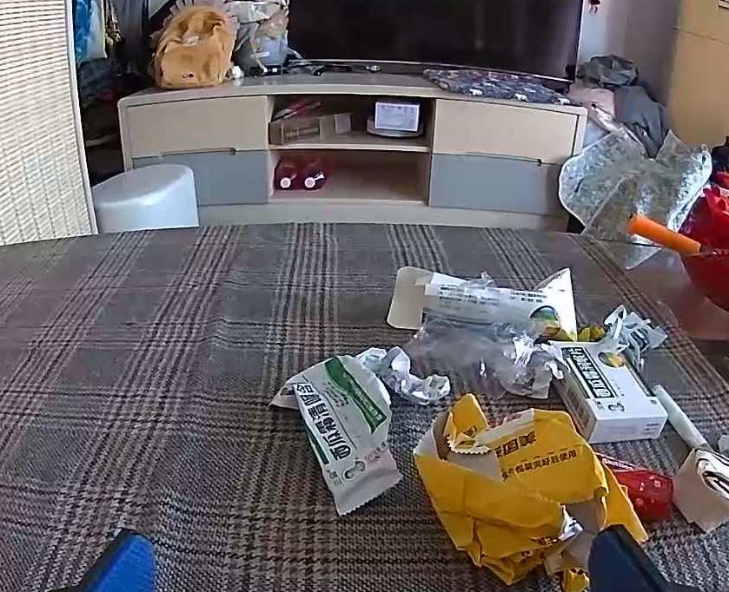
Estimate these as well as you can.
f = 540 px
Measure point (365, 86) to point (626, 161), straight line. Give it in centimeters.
90.3cm

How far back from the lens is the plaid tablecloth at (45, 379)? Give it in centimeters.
39.4cm

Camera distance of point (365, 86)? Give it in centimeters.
156.4cm

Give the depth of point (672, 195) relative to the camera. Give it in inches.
56.5in

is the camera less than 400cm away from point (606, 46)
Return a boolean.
True

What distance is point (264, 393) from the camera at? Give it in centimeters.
38.8cm

